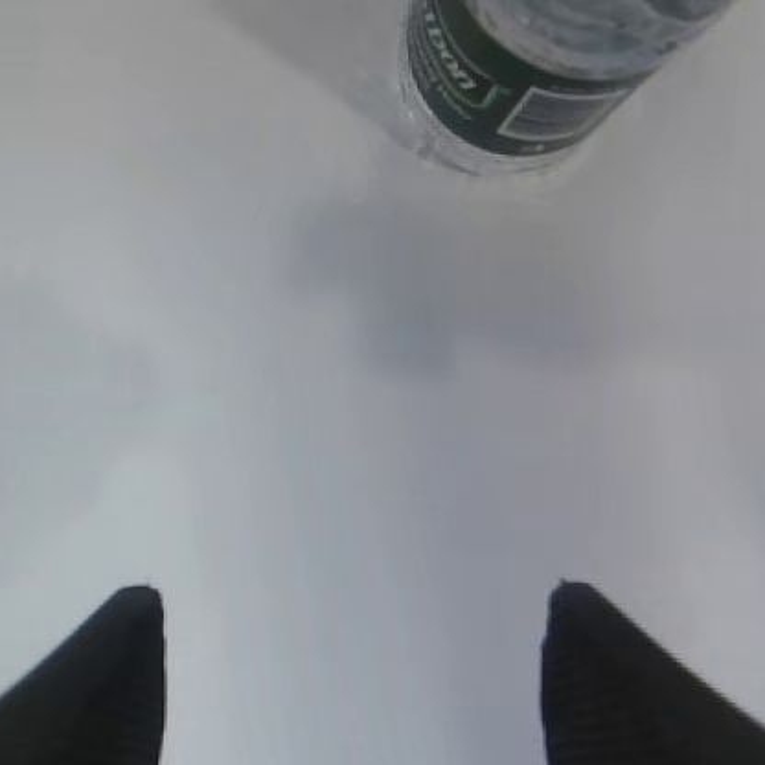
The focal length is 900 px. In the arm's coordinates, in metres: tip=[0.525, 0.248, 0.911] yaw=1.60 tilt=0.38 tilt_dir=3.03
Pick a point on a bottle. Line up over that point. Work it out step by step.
Bottle: pixel (512, 81)
Where the gripper would land: (321, 531)
Gap right in the image: about 0.035 m
Gap up in the image: about 0.100 m
Image right, in the arm's axes = (cos(yaw), sin(yaw)) = (cos(1.60), sin(1.60)) = (-0.029, 1.000)
Image up, in the arm's axes = (-sin(yaw), cos(yaw)) = (-1.000, -0.029)
Move = gap right * image right + gap up * image up = 0.035 * (-0.029, 1.000) + 0.100 * (-1.000, -0.029) = (-0.101, 0.032) m
New position = tip + move = (0.525, 0.248) + (-0.101, 0.032) = (0.424, 0.280) m
Length of the move = sqrt((-0.101)^2 + 0.032^2) = 0.106 m
Lined up before moving (within 0.02 m)? 0.106 >= 0.02, so no
